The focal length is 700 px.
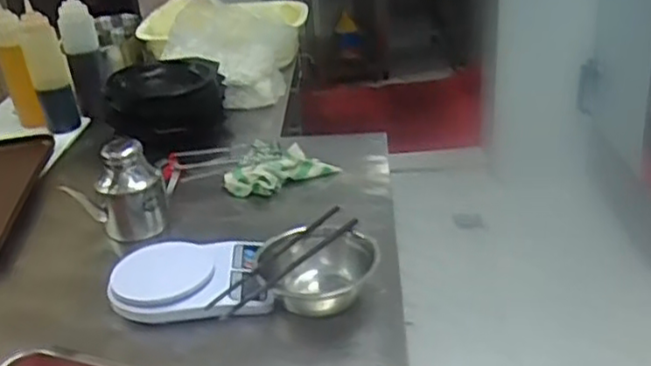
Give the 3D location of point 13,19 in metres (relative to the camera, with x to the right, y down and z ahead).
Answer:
(-0.566, -0.297, 1.288)

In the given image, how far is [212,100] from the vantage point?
1.258 meters

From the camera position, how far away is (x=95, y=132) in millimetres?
1438

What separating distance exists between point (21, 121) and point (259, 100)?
0.486 meters

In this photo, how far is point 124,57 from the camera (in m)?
1.574

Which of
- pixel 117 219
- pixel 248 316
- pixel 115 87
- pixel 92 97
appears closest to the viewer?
pixel 248 316

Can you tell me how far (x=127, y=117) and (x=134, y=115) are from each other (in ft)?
0.042

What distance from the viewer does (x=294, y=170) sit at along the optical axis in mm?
1116

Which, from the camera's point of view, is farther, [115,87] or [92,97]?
[92,97]

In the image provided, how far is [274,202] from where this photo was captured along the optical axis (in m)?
1.076

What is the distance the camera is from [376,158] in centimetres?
128.5

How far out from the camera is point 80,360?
28.05 inches

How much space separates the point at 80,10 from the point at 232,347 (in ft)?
2.771

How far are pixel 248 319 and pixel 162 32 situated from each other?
871 millimetres

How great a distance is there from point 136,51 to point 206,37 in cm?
27.3

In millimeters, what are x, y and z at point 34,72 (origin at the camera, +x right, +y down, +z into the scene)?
(-546, -207, 1332)

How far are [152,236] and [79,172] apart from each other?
1.494 ft

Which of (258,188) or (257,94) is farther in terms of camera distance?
(257,94)

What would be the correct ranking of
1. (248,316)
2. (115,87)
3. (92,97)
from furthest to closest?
1. (92,97)
2. (115,87)
3. (248,316)

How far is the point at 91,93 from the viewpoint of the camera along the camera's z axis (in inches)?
55.63

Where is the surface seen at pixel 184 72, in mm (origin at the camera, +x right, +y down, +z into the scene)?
(-261, -204, 1303)

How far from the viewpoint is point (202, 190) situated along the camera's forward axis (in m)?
1.102

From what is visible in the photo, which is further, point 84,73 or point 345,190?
point 84,73
